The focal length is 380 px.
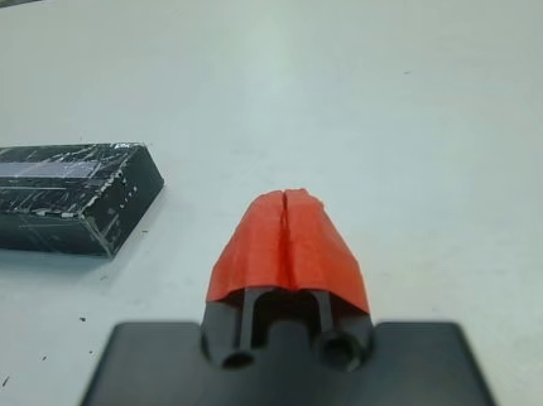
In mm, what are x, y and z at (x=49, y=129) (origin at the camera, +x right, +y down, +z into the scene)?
(-162, -53, 285)

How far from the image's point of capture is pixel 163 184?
0.202m

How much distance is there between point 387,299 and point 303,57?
22.0cm

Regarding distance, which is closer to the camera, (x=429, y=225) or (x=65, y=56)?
(x=429, y=225)

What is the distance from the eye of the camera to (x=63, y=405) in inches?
4.63

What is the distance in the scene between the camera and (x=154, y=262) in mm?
159

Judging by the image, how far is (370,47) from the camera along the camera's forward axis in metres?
0.280

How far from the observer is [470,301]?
0.374 ft

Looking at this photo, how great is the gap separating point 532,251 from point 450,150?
0.065 m

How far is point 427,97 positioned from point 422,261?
12.0 centimetres

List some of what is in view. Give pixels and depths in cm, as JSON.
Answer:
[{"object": "table", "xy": [283, 97], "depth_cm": 24.9}]

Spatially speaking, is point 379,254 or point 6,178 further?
point 6,178

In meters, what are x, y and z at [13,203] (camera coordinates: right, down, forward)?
(-0.117, 0.001, 0.175)

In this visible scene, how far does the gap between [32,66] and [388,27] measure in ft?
1.176

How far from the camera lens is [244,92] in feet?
0.872

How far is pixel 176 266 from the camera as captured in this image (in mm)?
155

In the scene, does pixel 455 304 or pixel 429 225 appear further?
pixel 429 225

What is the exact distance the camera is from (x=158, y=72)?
0.327m
